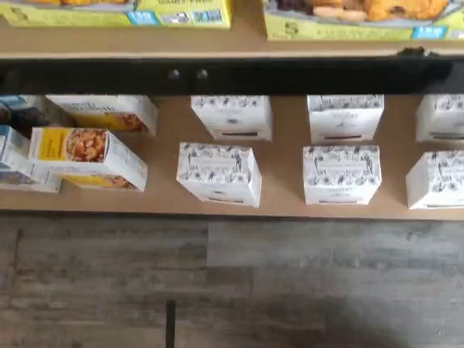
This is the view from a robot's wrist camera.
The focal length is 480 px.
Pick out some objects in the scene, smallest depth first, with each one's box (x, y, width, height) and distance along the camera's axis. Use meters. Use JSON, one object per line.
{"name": "white patterned box", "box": [303, 146, 79, 59], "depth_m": 0.776}
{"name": "white patterned box", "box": [176, 143, 86, 64], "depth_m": 0.791}
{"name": "white yellow food box", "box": [29, 127, 118, 64], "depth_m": 0.806}
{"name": "white patterned box", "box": [308, 95, 76, 49], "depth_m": 0.853}
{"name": "white yellow food box", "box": [0, 125, 61, 68], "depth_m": 0.875}
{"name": "white patterned box", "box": [191, 96, 81, 45], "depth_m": 0.882}
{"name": "white yellow food box", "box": [0, 95, 74, 35], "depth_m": 0.895}
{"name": "white yellow food box", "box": [47, 95, 111, 40], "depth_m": 0.910}

